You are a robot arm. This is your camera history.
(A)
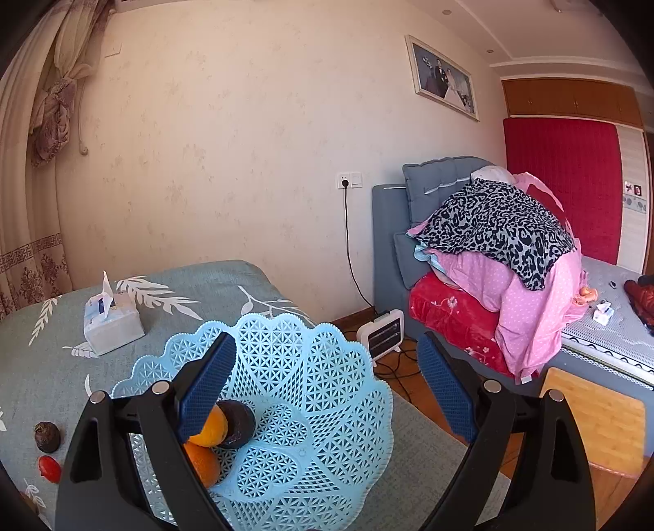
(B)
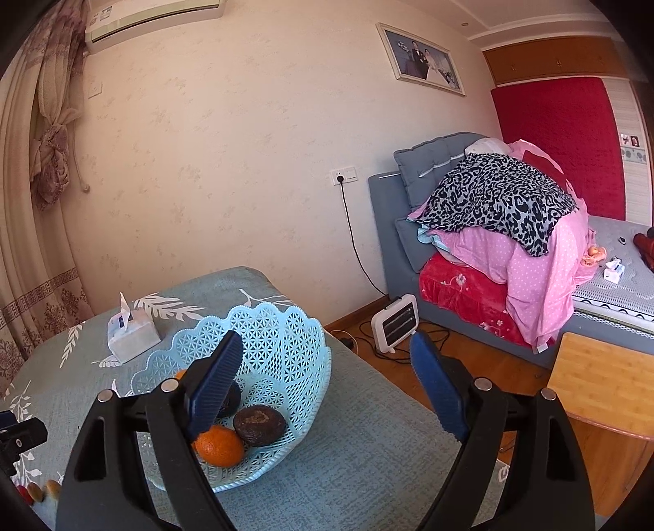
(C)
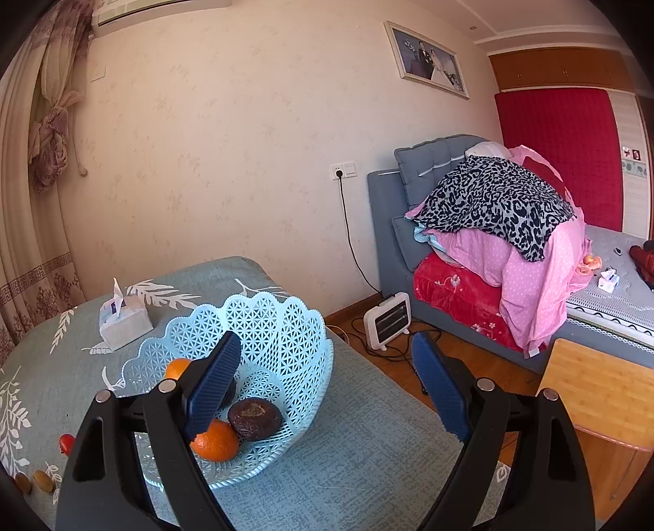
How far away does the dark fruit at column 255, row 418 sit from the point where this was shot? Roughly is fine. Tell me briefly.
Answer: Estimated at 16 cm.
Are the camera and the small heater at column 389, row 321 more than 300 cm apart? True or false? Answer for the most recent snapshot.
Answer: false
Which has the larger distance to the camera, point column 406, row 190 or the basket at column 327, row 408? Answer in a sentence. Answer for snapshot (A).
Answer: Point column 406, row 190, it's more distant.
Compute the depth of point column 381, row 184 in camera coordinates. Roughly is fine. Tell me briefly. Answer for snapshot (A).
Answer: Looks like 151 cm.
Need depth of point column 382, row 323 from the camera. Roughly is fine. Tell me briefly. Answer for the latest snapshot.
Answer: Maybe 126 cm.
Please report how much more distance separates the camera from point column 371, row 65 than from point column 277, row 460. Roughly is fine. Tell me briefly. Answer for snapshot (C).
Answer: Something like 118 cm.
